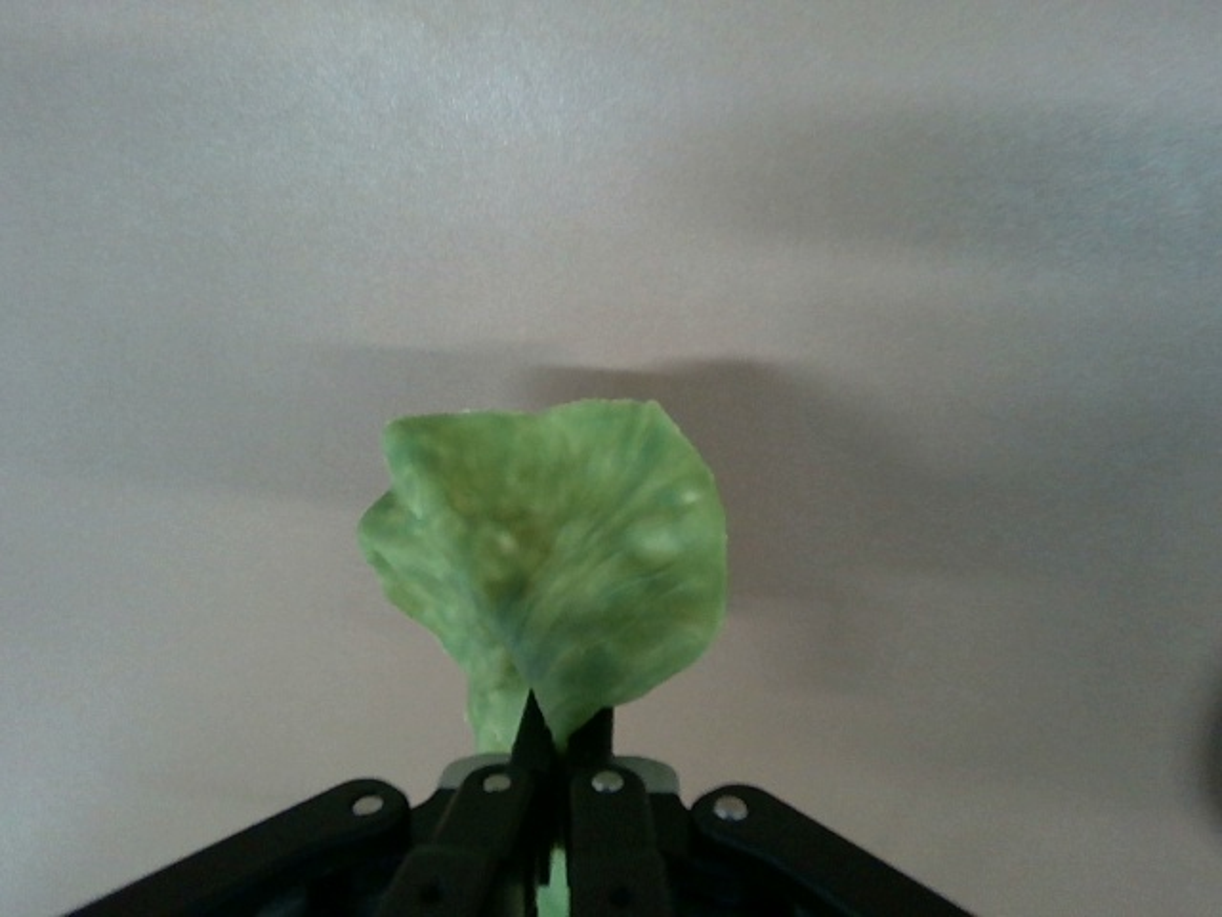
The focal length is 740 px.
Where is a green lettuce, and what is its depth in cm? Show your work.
Position in the image: (548, 539)
Endpoints: (475, 413), (644, 692)
Span in the image = sqrt((644 - 475)^2 + (692 - 413)^2) = 326 px
Physical span: about 6.8 cm
Distance = focal length * physical span / span in the image = 740 * 6.8 / 326 = 15.4 cm
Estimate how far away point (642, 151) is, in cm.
21.8
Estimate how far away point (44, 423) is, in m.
0.284
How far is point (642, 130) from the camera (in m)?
0.216
